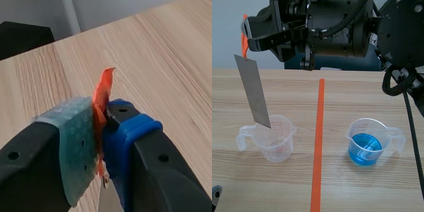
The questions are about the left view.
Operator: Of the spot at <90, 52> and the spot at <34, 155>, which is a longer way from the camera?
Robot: Between the spot at <90, 52> and the spot at <34, 155>, the more distant from the lens is the spot at <90, 52>.
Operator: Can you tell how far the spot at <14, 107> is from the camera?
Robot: The spot at <14, 107> appears at a camera distance of 24 in.
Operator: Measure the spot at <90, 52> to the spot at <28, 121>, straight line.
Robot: The actual distance between the spot at <90, 52> and the spot at <28, 121> is close to 7 in.
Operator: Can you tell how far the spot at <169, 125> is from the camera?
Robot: By my estimate, the spot at <169, 125> is 21 in from the camera.
